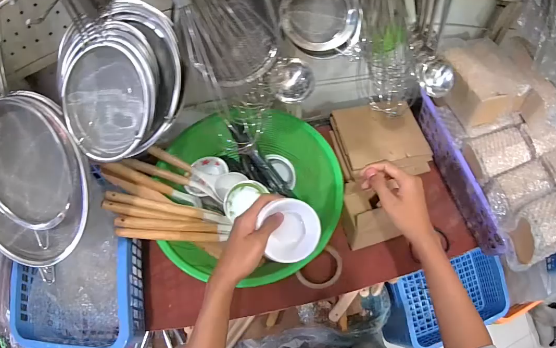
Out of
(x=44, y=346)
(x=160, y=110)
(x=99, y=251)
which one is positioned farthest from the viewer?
(x=99, y=251)

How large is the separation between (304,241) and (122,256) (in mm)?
326

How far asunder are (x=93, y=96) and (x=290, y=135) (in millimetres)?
395

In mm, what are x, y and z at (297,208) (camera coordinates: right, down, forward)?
(27, 50, 455)

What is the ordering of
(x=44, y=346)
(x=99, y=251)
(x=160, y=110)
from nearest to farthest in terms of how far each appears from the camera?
(x=160, y=110) < (x=44, y=346) < (x=99, y=251)

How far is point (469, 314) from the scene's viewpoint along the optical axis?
36.2 cm

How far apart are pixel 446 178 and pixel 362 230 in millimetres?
287

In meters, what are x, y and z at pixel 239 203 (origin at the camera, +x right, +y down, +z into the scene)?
(-0.071, 0.054, 0.593)

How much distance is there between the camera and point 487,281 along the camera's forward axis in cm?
95.0

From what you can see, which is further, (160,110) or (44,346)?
(44,346)

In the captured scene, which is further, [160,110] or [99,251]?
[99,251]

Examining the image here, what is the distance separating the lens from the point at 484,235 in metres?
0.56

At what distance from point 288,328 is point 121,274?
63.9 centimetres

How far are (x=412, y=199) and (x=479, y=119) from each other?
0.25 metres

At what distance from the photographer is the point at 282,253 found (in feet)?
1.46

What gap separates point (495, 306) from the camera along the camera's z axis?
2.940 ft

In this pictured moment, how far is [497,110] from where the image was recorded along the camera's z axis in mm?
500

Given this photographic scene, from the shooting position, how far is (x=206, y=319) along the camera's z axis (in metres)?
0.38

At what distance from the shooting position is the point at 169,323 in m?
0.57

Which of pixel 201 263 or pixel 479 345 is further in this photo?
pixel 201 263

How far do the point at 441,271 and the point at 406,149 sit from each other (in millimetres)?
351

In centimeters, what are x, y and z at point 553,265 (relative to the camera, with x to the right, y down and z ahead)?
(88.1, 28.8, 70.9)

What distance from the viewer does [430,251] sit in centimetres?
40.9
